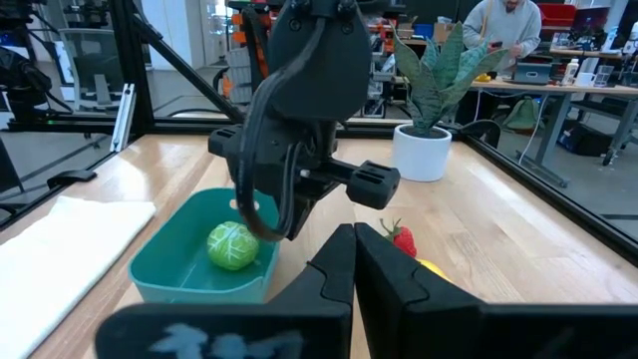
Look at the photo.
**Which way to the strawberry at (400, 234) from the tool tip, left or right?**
Right

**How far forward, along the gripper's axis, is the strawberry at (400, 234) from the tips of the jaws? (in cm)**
23.0 cm

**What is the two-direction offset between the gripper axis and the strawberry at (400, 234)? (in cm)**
Right by 8.1 cm; down by 13.2 cm

